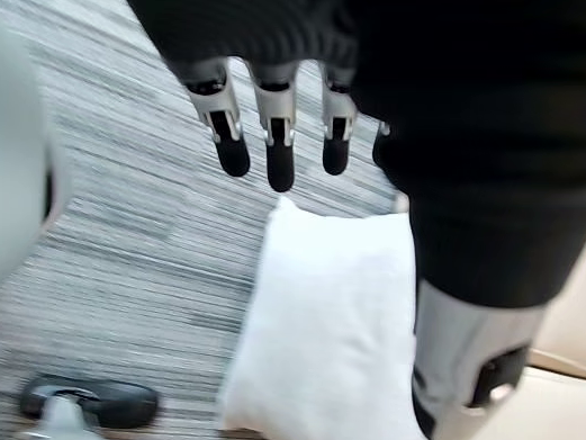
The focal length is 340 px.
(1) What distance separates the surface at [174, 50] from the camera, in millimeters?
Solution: roughly 87 millimeters
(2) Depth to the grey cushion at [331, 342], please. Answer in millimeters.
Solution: roughly 403 millimeters
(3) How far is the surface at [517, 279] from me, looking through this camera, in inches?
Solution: roughly 2.2 inches
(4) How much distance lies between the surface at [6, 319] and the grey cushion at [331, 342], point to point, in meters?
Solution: roughly 0.450 meters
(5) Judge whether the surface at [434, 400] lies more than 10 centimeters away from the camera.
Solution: no
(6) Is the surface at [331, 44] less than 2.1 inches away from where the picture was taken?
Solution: no
